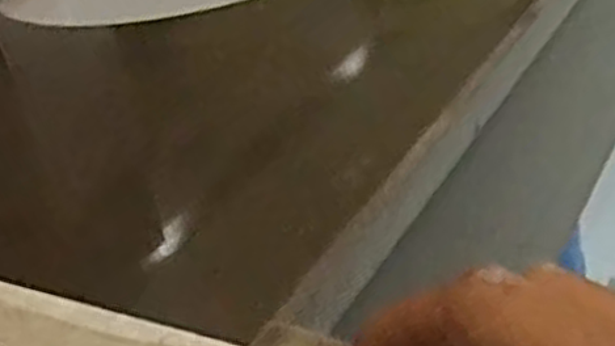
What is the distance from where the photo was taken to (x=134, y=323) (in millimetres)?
259

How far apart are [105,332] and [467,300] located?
0.421 feet

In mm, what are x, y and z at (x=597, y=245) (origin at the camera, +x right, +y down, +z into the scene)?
(497, 126, 1443)

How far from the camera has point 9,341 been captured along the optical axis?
0.265 metres

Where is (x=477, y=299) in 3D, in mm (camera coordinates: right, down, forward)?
(34, 25, 168)

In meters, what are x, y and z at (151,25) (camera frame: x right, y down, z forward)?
(-0.090, -0.086, 0.515)

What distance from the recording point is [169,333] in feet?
0.827

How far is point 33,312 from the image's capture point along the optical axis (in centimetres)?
27.4

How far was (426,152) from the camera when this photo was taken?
0.313 metres

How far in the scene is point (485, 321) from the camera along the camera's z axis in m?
0.167

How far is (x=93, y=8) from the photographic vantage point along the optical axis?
0.766 m

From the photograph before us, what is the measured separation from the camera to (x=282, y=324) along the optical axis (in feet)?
0.803

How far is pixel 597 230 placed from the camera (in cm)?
143.9
